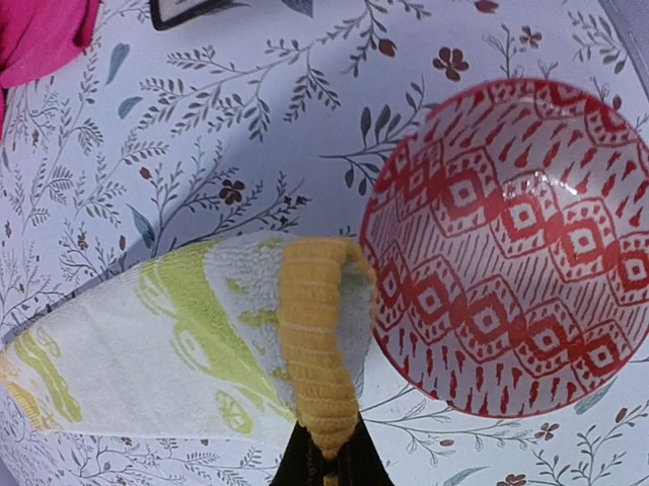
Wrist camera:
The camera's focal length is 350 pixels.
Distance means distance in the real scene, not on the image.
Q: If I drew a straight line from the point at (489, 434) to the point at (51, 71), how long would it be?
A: 16.1 in.
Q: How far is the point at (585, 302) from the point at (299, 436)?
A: 5.0 in.
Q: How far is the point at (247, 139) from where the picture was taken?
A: 6.7 in.
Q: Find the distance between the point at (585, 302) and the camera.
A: 4.6 in.
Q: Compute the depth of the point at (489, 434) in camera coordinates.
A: 6.4 in.
